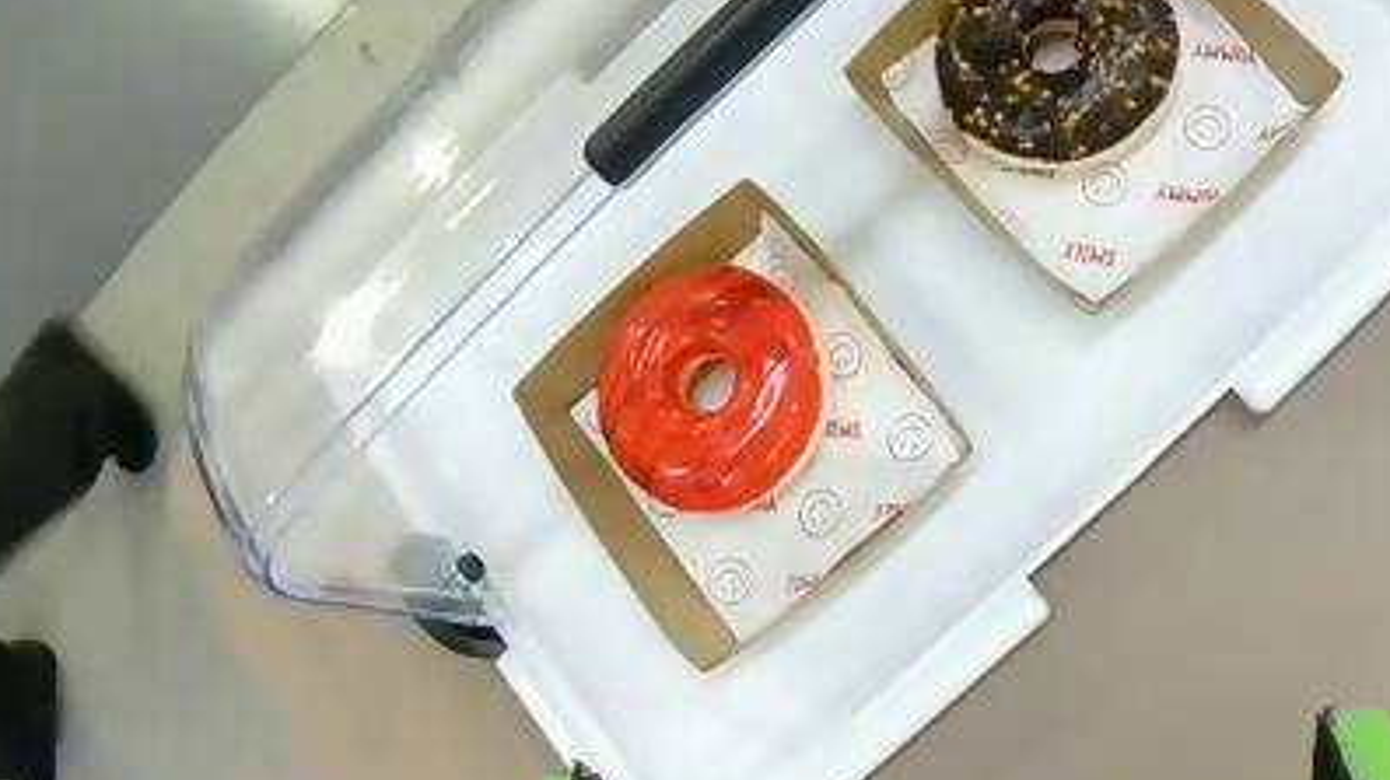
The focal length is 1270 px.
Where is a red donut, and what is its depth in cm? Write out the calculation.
Location: (723, 459)
Endpoints: (712, 267), (712, 512)
Size in pixels = 512 - 267 = 245 px
Real size: about 9.3 cm
Depth = focal length * real size / size in pixels = 1270 * 9.3 / 245 = 48.2 cm
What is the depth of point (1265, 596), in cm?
43.5
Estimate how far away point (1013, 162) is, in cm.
46.8
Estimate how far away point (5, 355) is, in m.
1.88
